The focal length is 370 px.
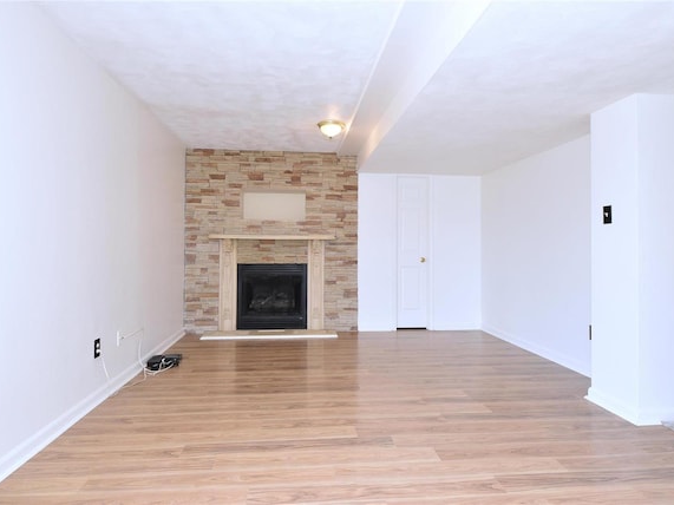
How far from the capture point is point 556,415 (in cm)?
232

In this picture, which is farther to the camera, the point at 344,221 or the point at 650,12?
the point at 344,221

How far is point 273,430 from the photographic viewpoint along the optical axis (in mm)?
2095

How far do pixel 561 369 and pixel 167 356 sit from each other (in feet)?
11.3

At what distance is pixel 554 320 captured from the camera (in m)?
3.52

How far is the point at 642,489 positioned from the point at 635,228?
1.40 meters

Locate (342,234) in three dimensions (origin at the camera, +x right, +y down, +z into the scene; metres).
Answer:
(0.07, -0.24, 4.77)

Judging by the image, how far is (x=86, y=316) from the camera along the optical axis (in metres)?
2.25

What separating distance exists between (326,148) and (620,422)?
3637 mm

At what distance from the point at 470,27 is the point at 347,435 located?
207 centimetres

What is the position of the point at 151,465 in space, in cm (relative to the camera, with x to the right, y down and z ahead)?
(-87, 100, 173)

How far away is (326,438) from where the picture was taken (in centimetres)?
200

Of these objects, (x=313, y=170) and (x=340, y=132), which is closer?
(x=340, y=132)

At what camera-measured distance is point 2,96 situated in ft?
5.21

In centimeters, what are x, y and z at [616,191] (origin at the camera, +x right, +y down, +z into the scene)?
(176, -38, 237)

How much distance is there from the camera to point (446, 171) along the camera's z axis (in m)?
4.61

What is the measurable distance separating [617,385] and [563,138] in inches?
78.1

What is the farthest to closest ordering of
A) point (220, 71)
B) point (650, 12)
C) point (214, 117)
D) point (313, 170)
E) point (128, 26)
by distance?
point (313, 170) → point (214, 117) → point (220, 71) → point (128, 26) → point (650, 12)

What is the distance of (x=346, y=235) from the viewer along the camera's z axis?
4.78m

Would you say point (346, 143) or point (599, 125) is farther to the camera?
point (346, 143)

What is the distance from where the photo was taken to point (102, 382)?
2456mm

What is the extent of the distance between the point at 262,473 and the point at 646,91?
2.95m

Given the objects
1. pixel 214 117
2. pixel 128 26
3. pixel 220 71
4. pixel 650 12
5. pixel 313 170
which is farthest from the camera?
pixel 313 170
